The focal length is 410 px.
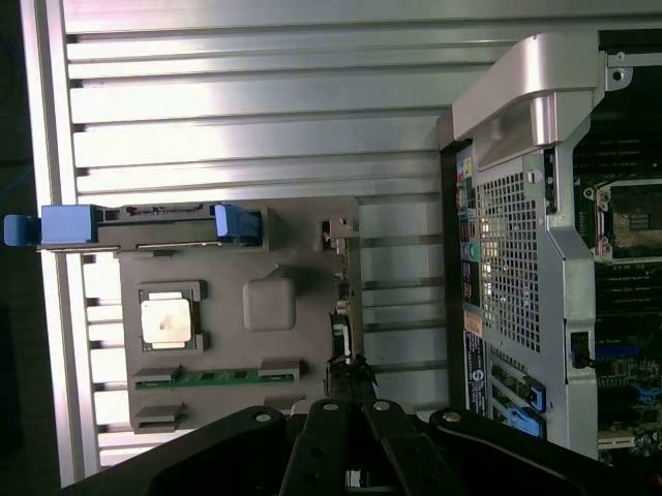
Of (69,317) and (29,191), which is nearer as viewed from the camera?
(69,317)

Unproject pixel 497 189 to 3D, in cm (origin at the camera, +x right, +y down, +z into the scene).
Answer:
(11.8, -4.5, 28.8)

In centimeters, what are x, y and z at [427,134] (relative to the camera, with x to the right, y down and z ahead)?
(9.0, -10.9, 37.6)

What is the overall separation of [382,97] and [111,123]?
0.821ft

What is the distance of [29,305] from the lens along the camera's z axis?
1236mm

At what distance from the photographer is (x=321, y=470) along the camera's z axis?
77mm

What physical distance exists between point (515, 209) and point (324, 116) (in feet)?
0.637

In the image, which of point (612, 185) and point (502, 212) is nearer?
point (502, 212)

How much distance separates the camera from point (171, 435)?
1.234ft

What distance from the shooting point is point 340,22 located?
371mm

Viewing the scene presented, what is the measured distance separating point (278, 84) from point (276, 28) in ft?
0.167

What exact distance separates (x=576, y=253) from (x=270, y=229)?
0.223 m

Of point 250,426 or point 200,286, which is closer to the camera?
point 250,426

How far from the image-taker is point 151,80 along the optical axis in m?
0.370

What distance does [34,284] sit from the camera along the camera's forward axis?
4.059 feet

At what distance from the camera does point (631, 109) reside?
0.324 metres

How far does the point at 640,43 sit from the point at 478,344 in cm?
25.0

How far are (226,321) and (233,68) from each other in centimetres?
23.2

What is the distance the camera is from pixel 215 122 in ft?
1.221

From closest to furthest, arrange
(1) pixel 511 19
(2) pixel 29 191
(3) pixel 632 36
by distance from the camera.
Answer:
(3) pixel 632 36 < (1) pixel 511 19 < (2) pixel 29 191

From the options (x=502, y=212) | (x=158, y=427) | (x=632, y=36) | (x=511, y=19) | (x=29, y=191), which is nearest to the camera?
(x=632, y=36)

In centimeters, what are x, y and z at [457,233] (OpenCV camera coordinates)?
(11.3, -1.8, 36.2)

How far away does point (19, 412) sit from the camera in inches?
48.78
